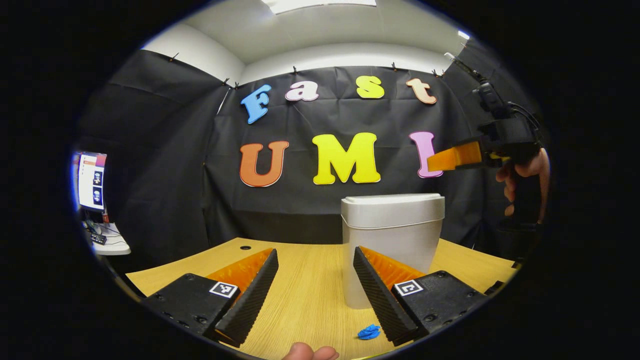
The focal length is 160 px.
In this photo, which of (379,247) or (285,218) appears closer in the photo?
(379,247)

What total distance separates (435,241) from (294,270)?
1.404 feet

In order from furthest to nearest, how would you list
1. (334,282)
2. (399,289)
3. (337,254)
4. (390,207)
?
(337,254), (334,282), (390,207), (399,289)

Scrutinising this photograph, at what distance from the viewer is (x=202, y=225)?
740mm

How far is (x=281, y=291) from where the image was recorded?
1.053 feet

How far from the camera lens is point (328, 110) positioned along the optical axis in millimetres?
823

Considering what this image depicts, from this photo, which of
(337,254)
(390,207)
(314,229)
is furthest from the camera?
(314,229)

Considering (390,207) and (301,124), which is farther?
(301,124)

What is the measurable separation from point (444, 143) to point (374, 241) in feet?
2.777

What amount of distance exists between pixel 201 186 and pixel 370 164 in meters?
0.966

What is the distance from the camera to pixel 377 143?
76.3cm

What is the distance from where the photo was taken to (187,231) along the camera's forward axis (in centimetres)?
62.4

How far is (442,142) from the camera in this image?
66.9 cm

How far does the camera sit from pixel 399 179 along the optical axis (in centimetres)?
72.5

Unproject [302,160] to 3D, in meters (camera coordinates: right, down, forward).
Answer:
(-0.079, -0.133, 0.799)

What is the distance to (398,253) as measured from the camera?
0.215m

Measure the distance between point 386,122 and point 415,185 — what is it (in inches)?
16.49

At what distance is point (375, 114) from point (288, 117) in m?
0.505

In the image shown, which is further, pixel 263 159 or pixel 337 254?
pixel 263 159

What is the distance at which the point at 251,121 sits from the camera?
88.2 cm

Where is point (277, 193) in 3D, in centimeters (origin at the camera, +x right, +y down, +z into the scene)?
(-20.5, 5.4, 78.9)

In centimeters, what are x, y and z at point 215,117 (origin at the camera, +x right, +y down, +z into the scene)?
(-70.9, -52.1, 85.4)

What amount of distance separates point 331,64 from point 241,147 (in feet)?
3.407
